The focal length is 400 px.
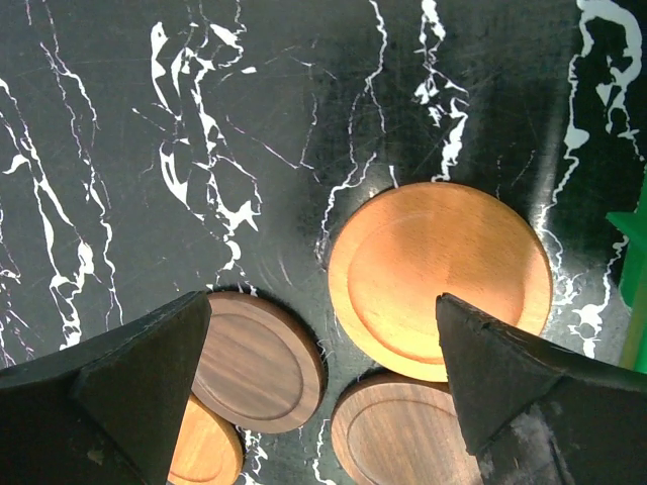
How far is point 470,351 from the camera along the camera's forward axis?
0.364 ft

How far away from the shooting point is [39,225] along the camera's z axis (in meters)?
0.234

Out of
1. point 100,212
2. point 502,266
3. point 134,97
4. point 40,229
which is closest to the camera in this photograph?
point 502,266

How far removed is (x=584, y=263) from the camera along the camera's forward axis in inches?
5.75

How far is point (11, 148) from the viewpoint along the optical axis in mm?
218

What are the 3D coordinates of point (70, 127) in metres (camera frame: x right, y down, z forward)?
(-0.131, -0.061, 0.200)

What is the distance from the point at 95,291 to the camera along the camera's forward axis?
0.786 feet

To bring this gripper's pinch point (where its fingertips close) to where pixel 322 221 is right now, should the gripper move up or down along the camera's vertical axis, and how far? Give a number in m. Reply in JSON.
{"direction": "up", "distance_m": 0.030}

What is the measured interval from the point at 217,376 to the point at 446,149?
0.559 ft

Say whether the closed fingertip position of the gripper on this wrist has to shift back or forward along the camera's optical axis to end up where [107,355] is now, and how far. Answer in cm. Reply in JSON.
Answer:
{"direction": "back", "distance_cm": 6.7}

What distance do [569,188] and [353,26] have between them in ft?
0.318

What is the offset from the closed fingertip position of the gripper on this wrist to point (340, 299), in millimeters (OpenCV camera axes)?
(9, 5, 29)

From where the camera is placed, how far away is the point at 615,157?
0.131m

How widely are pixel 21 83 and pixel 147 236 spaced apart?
0.099 metres

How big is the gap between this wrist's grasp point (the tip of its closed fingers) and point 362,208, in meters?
0.041

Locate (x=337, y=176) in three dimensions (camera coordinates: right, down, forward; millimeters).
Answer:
(5, -29, 165)

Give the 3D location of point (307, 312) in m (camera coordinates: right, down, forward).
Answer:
(-0.008, 0.033, 0.195)

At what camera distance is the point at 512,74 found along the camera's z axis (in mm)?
132

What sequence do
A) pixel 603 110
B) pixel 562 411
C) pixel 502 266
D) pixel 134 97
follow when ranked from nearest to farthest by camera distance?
pixel 562 411, pixel 603 110, pixel 502 266, pixel 134 97

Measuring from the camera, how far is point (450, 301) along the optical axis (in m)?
0.130

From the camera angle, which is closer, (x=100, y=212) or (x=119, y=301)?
(x=100, y=212)

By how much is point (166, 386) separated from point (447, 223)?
0.111 meters

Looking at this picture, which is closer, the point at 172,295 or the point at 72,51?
the point at 72,51

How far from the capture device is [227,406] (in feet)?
0.752

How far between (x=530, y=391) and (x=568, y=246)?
8.9cm

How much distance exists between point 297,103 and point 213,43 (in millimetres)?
43

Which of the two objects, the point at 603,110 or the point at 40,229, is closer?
the point at 603,110
